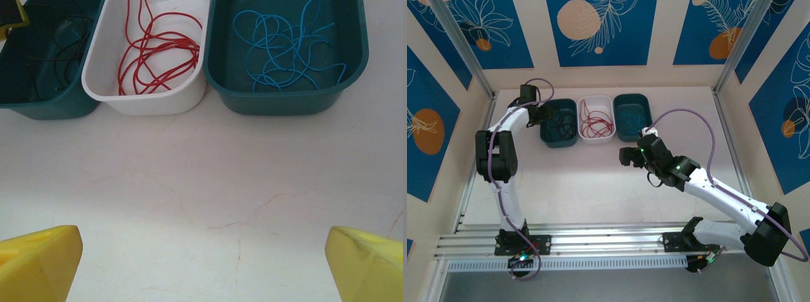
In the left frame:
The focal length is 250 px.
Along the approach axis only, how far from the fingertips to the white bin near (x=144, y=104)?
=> 22.5 cm ahead.
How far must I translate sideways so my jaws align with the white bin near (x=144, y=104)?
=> Maybe 7.1 cm left.
